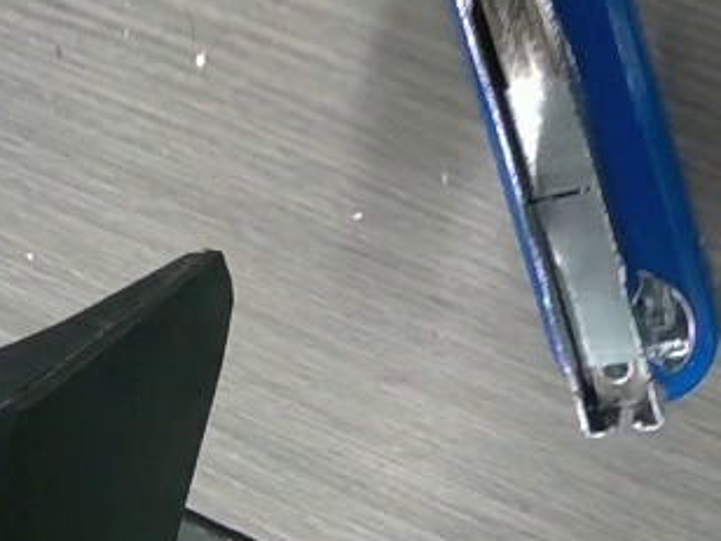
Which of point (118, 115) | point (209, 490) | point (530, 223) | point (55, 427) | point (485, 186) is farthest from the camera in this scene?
point (209, 490)

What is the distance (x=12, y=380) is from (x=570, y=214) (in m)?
0.099

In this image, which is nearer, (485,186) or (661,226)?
(661,226)

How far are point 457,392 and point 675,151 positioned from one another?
3.17 inches

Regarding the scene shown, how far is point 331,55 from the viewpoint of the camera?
0.197m

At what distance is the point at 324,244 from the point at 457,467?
0.066 metres

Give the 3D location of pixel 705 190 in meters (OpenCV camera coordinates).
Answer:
(0.071, -0.016, 0.181)

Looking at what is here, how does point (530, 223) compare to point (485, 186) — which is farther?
point (485, 186)

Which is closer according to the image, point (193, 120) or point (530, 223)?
point (530, 223)

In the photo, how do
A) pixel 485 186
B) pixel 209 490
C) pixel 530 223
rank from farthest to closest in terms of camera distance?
1. pixel 209 490
2. pixel 485 186
3. pixel 530 223

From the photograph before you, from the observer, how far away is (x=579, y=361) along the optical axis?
0.174 m

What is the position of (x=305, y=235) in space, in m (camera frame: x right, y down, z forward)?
(-0.012, -0.009, 0.219)

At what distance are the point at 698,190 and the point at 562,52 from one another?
51 mm

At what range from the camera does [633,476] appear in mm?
218

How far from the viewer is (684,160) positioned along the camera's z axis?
0.180m

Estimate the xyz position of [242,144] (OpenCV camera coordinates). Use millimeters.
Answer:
(-27, -29, 214)

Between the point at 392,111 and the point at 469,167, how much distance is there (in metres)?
0.021

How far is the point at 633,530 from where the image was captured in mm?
225

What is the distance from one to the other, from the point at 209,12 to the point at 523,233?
0.086 m

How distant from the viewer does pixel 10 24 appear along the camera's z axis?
0.221m

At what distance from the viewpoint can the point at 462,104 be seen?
0.628 feet

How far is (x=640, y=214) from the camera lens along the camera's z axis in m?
0.177

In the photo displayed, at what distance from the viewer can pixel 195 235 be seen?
230 millimetres
